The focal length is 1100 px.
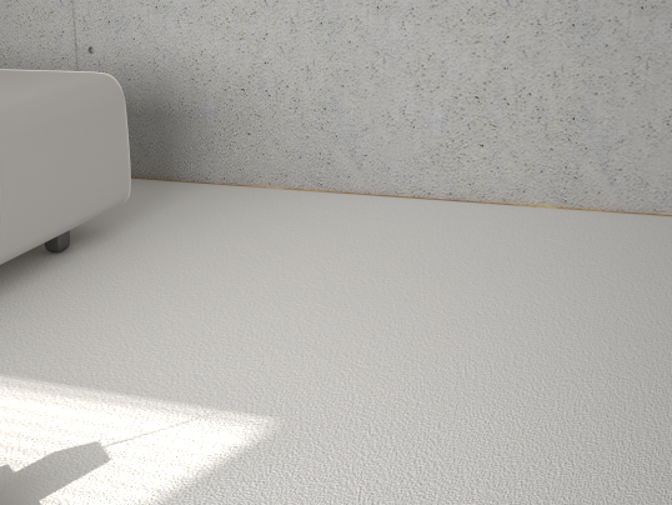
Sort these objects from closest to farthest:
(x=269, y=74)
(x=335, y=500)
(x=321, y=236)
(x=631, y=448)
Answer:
1. (x=335, y=500)
2. (x=631, y=448)
3. (x=321, y=236)
4. (x=269, y=74)

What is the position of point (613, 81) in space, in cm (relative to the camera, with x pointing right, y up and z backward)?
(90, 55, -356)

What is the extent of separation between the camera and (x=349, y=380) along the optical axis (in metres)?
2.48

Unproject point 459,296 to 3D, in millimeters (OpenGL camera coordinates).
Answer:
(322, -113, -2962)

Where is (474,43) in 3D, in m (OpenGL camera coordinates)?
(0.47, 0.70, -3.68)

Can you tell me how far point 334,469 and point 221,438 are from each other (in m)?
0.26

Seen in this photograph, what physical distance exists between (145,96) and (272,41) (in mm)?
587

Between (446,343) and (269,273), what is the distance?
0.70 m

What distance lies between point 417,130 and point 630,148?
0.71 metres

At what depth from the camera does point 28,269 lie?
128 inches

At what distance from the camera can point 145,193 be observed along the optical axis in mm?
4071

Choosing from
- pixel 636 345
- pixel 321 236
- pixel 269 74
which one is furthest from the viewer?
pixel 269 74

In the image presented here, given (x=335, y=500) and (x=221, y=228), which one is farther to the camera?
(x=221, y=228)

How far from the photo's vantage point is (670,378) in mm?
2464

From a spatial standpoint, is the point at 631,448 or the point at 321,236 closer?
the point at 631,448

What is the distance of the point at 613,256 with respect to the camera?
3245 mm

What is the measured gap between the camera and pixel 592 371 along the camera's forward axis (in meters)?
2.50

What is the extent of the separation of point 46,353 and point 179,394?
1.40ft

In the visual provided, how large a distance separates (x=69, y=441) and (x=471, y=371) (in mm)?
881

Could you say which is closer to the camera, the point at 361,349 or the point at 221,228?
the point at 361,349

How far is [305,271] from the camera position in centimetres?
318

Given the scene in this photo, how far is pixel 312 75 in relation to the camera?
12.8ft

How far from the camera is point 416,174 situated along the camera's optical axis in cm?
389
